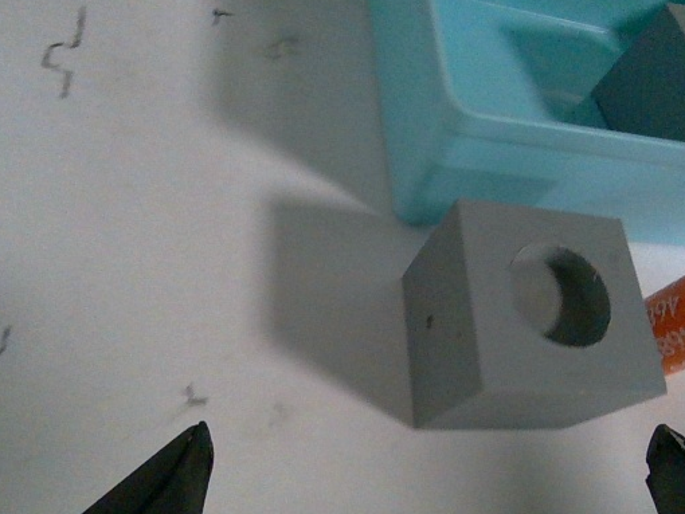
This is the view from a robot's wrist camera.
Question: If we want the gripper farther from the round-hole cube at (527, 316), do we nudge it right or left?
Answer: left

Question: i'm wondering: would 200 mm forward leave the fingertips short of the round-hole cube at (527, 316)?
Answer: Nope.

